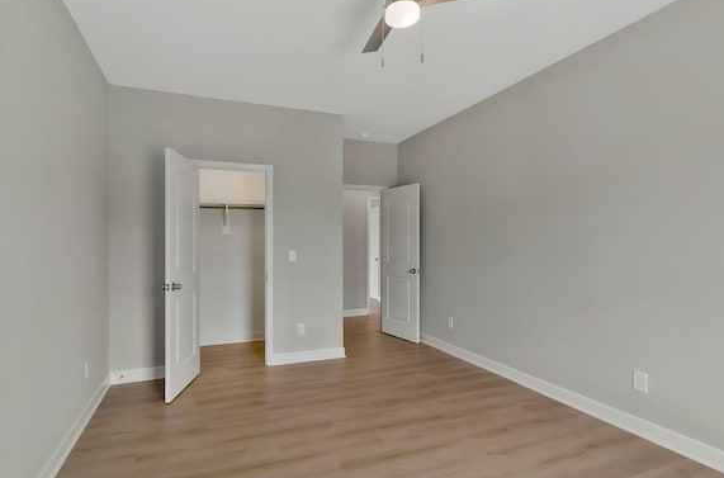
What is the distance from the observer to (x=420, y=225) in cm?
483

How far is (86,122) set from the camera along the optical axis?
8.76 feet

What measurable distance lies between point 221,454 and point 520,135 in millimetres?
3474

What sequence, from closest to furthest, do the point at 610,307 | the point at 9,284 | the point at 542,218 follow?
the point at 9,284
the point at 610,307
the point at 542,218

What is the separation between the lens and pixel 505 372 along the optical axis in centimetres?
346

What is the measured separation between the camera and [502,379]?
11.2ft

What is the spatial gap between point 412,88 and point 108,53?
254 centimetres

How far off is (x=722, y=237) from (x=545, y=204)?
3.92ft

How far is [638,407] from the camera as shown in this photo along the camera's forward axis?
2435mm

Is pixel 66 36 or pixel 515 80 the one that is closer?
pixel 66 36

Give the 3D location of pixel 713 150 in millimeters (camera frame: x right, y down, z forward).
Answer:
(2011, -505, 2126)

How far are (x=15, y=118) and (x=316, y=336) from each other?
3.07 meters

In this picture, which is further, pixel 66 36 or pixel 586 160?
pixel 586 160

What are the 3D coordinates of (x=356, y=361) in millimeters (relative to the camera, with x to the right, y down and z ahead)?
(-57, 1356, 3922)

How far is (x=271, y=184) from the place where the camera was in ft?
12.5

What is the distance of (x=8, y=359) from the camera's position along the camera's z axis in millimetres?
1507

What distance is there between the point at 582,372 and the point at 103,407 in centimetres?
373

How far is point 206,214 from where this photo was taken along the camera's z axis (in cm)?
454

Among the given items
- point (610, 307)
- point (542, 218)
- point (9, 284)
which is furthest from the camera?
point (542, 218)

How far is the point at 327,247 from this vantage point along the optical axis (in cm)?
405

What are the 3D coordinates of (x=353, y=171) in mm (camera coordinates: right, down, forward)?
(-126, -927, 5049)

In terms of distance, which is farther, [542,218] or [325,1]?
[542,218]

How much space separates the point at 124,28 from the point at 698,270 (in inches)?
156
